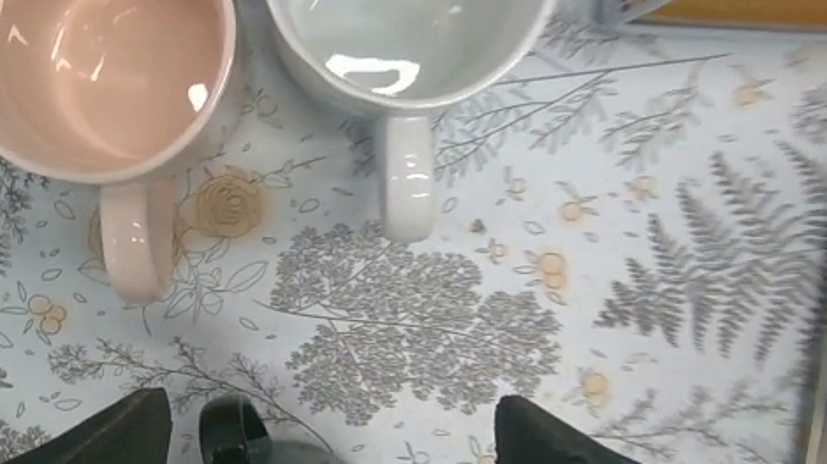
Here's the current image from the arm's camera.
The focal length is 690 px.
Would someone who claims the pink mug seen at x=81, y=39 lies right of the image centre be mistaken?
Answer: yes
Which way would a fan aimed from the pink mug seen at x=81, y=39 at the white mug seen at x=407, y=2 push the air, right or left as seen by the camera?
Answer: right
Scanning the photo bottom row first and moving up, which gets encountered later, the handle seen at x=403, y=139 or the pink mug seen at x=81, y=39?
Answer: the pink mug
